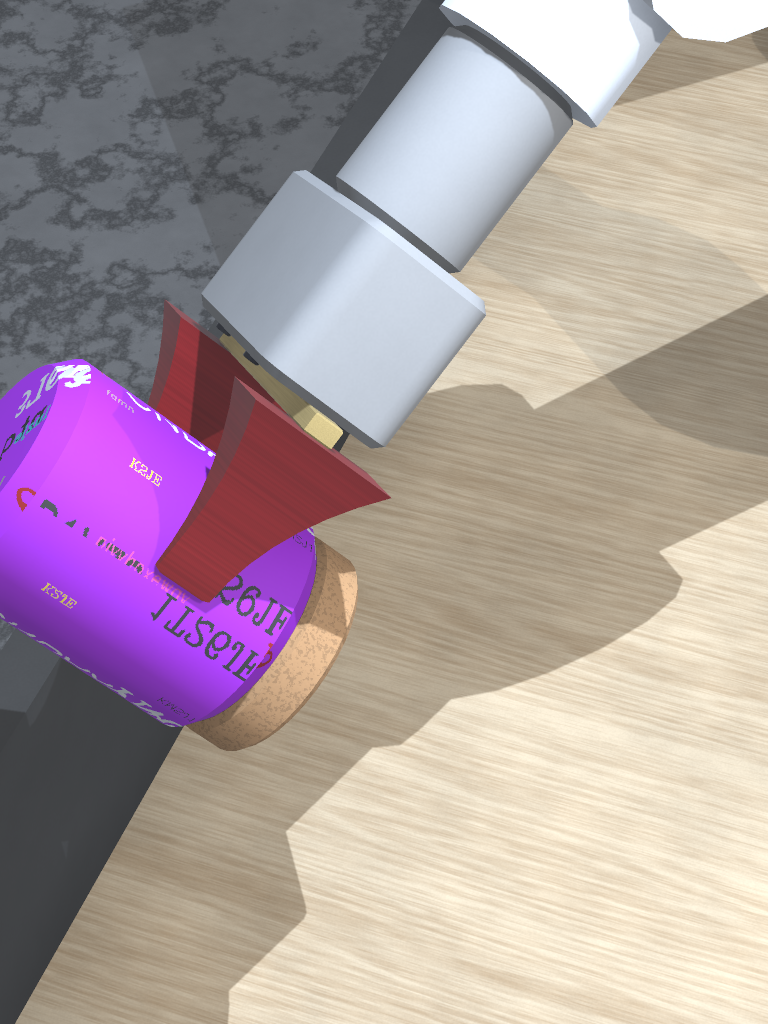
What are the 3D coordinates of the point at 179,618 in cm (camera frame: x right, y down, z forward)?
(-5.3, 2.8, 65.7)

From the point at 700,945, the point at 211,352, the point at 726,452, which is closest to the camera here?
the point at 211,352

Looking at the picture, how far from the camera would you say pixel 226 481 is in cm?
63.6

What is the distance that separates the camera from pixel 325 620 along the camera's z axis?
0.677 meters

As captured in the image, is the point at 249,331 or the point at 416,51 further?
the point at 416,51

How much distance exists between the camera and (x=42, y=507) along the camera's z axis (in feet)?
2.093

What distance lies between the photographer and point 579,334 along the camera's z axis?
1107mm

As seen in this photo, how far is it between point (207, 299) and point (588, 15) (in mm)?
134

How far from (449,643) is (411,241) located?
349mm

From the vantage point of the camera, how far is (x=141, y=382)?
199.3cm

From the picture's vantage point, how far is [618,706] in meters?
0.961

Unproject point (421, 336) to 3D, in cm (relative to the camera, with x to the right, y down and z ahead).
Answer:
(1.0, -4.5, 64.2)

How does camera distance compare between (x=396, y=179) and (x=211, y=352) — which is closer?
(x=396, y=179)

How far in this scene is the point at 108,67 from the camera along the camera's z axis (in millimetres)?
2284

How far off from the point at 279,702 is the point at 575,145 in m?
0.583

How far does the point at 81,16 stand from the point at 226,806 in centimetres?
153.3

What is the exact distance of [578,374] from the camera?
1090mm
